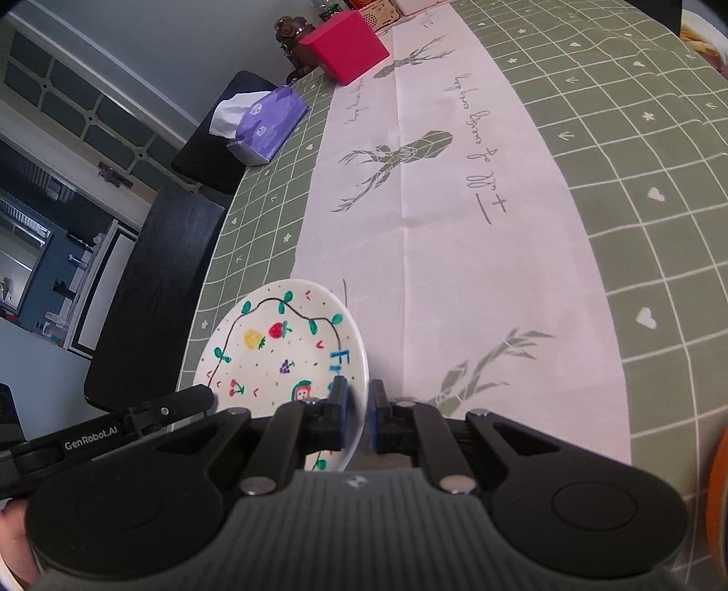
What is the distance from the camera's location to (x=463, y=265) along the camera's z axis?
0.262 metres

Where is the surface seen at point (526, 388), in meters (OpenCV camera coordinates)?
(0.107, 0.053, 0.195)

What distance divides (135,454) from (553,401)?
8.34 inches

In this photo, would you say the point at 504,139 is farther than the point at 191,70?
No

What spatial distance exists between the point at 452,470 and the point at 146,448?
6.6 cm

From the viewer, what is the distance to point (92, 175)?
135.7 cm

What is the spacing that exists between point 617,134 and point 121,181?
2112 millimetres

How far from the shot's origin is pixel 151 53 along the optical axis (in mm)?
751

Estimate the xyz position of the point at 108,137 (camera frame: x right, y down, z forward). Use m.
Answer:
(-1.251, -0.846, 1.200)

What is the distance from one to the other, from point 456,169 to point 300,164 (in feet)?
0.928

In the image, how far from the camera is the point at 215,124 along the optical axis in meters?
0.540

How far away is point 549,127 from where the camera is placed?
10.38 inches

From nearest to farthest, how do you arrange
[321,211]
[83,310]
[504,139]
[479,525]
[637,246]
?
[479,525], [637,246], [504,139], [321,211], [83,310]

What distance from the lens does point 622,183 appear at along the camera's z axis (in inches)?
7.94

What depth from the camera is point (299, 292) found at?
0.194 metres

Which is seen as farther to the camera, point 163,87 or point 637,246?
point 163,87

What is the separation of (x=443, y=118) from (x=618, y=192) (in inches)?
9.04

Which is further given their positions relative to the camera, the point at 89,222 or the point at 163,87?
the point at 89,222

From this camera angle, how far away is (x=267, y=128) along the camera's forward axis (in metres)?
0.551

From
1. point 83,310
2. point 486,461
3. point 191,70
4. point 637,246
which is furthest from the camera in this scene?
point 83,310

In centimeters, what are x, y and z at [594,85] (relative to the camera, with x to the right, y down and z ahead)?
(25.8, -24.3, 24.5)

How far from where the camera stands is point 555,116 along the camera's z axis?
10.40 inches

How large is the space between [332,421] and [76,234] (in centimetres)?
250.2
